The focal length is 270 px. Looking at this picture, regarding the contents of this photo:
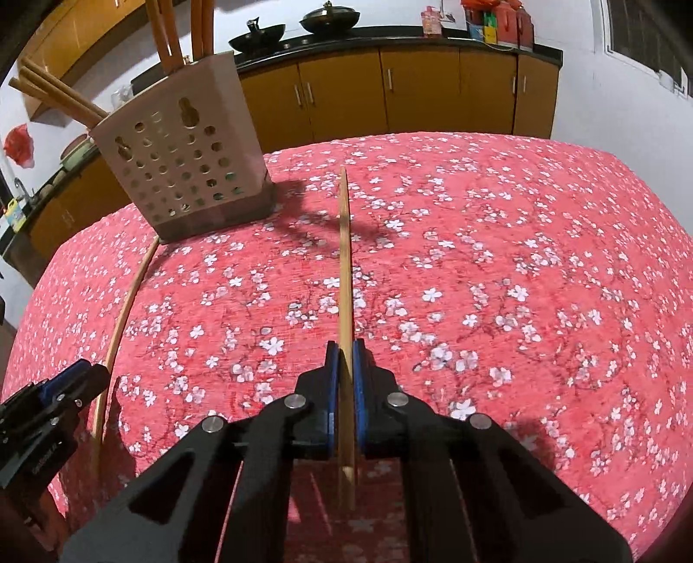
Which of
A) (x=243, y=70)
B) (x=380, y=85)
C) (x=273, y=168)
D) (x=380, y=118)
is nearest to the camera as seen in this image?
(x=273, y=168)

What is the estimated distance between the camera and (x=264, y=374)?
132mm

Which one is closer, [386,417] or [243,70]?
[386,417]

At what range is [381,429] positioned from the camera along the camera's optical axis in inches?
2.72

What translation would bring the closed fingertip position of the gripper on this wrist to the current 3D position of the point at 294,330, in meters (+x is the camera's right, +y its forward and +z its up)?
(-0.030, 0.018, 0.009)

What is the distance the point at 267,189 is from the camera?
221 mm

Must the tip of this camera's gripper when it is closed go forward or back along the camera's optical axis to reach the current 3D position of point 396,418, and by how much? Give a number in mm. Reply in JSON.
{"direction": "back", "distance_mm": 56}

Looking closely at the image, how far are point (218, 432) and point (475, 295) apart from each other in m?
0.143

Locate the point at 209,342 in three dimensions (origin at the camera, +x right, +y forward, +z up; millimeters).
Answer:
(-84, 148, -38)

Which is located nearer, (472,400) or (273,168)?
(472,400)

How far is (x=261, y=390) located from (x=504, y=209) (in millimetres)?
222

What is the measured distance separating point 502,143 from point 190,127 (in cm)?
35.6

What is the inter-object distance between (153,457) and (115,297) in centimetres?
17.1

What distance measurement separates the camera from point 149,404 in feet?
0.404

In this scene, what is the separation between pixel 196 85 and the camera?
0.121m

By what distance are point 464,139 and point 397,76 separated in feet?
3.530

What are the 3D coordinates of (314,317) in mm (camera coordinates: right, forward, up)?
(-18, 151, -20)

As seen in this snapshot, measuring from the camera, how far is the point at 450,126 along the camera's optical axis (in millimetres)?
1215

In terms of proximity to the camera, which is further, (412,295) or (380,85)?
(380,85)

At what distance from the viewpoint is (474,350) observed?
0.404ft

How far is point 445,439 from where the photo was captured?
6.0 cm

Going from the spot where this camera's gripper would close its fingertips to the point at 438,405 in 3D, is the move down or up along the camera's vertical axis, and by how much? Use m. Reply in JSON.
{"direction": "down", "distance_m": 0.021}

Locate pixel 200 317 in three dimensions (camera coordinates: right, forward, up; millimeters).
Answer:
(-98, 162, -25)

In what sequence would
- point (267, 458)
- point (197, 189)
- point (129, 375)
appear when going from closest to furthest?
point (267, 458), point (129, 375), point (197, 189)

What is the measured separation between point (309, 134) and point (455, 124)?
80.3 cm

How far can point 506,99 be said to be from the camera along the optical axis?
1054mm

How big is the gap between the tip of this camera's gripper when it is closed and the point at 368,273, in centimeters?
5.7
